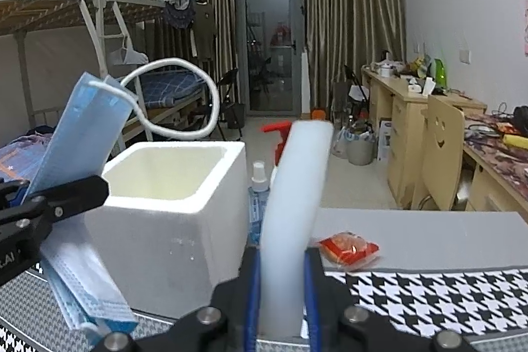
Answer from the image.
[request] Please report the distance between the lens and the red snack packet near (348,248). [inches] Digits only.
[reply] 16.3
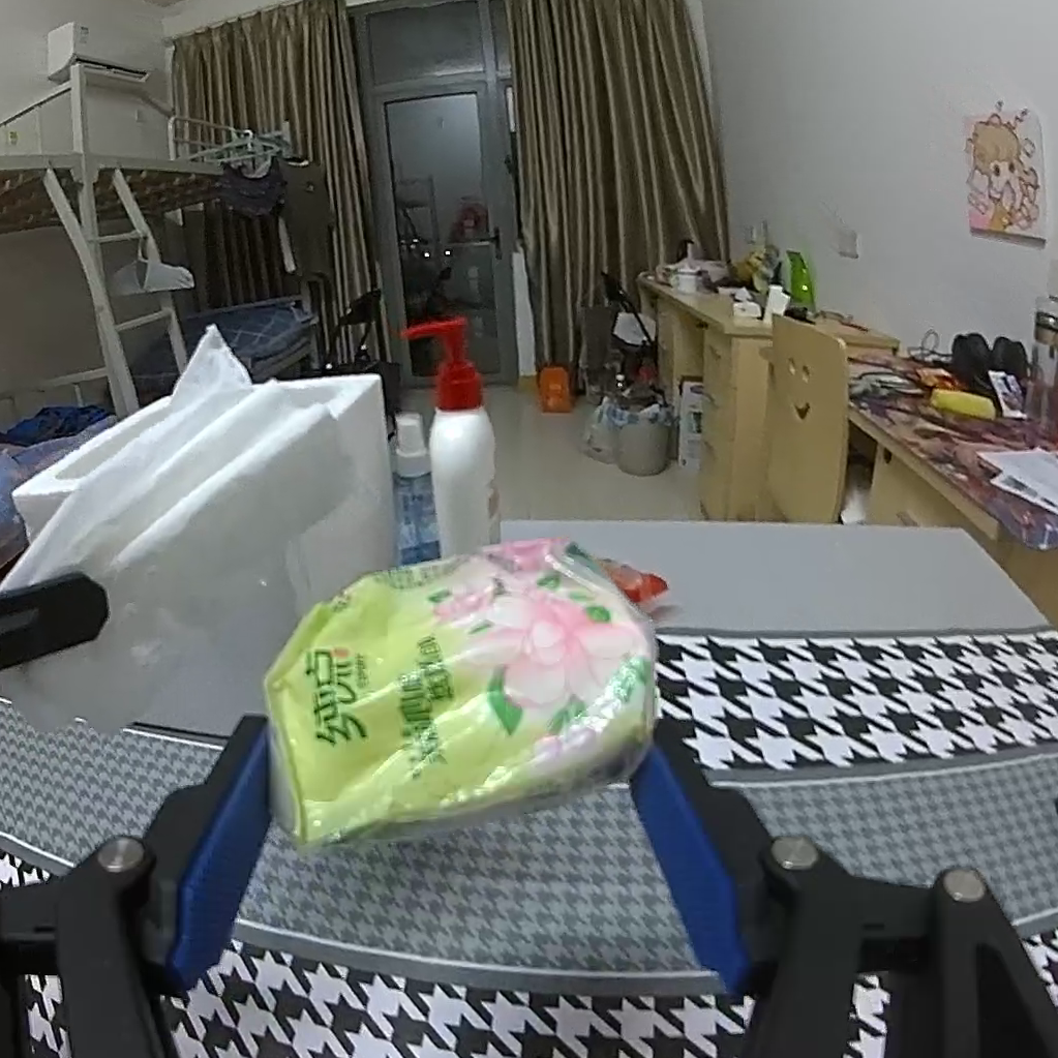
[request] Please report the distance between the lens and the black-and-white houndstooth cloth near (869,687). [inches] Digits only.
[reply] 12.7
